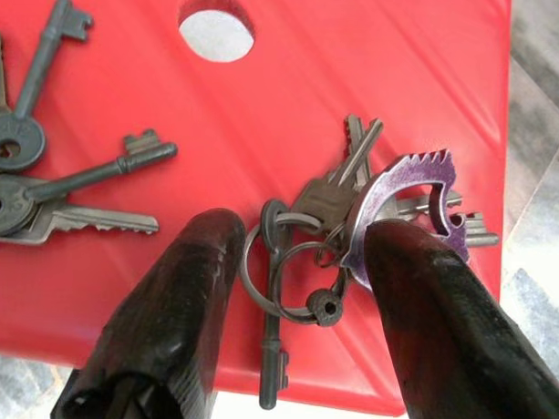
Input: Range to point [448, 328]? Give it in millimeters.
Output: 59 millimeters
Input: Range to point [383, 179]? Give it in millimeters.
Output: 123 millimeters
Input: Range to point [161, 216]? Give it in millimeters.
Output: 117 millimeters
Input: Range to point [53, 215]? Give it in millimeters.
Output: 105 millimeters
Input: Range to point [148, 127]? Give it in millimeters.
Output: 124 millimeters
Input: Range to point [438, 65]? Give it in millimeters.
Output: 157 millimeters
